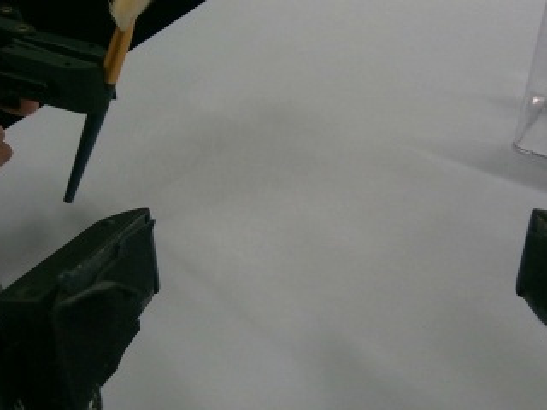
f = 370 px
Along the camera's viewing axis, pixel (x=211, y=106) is 36.3 cm out.
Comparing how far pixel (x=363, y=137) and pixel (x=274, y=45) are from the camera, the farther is pixel (x=274, y=45).
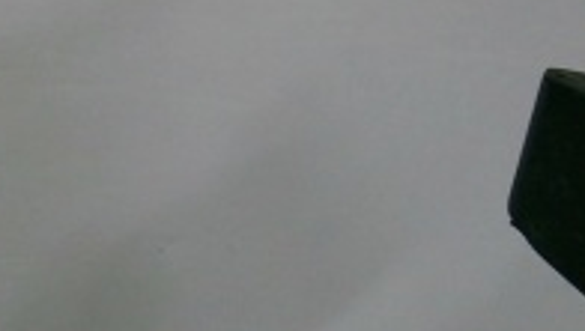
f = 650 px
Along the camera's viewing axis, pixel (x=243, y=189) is 16.5 cm out.
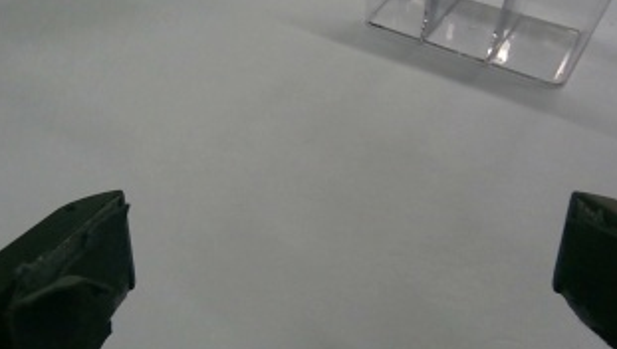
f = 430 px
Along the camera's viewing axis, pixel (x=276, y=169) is 22.3 cm out.
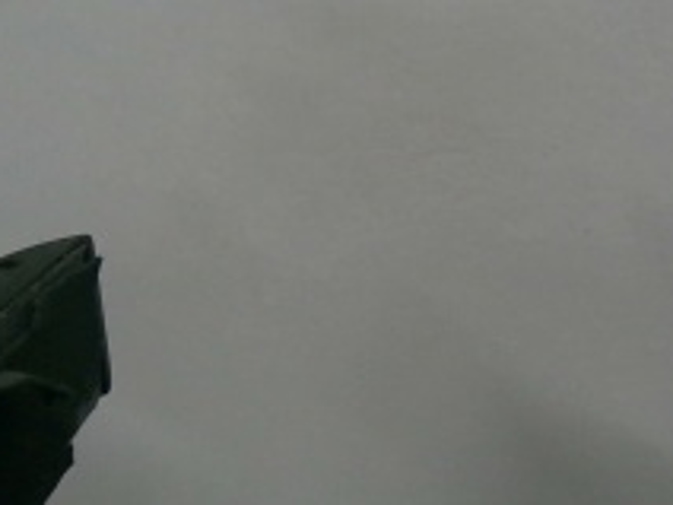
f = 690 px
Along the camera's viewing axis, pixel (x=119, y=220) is 16.4 cm out.
